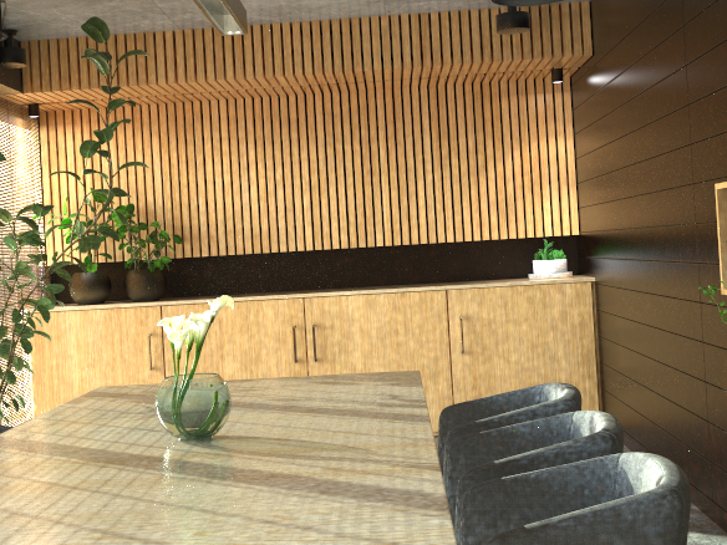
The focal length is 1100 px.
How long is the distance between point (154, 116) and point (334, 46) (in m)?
2.09

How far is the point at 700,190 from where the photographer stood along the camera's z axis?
605 cm

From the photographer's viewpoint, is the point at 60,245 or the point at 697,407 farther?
the point at 60,245

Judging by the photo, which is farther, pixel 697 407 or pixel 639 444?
pixel 639 444

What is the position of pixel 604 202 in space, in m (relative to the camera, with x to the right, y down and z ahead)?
(1.90, -0.56, 8.76)

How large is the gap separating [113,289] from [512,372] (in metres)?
3.77

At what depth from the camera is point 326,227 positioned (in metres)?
10.0

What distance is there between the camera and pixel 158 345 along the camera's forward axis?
9.49 metres

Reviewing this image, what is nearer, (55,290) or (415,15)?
(55,290)

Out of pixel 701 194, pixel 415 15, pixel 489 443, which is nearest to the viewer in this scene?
pixel 489 443

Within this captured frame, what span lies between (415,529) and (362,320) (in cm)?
671

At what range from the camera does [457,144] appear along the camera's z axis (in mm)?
10185

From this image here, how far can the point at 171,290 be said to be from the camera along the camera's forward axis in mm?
10287

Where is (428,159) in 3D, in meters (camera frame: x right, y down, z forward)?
(0.59, -1.02, 9.99)

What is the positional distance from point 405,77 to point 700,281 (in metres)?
3.94

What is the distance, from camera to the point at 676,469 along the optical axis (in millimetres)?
3215

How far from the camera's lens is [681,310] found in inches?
260

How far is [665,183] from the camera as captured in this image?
6.79 meters

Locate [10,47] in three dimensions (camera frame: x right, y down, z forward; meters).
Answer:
(-2.73, -1.74, 8.41)

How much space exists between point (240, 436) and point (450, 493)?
900 mm

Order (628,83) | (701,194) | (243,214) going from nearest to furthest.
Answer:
(701,194) < (628,83) < (243,214)

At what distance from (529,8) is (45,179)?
4.62 m

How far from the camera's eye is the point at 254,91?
31.6ft
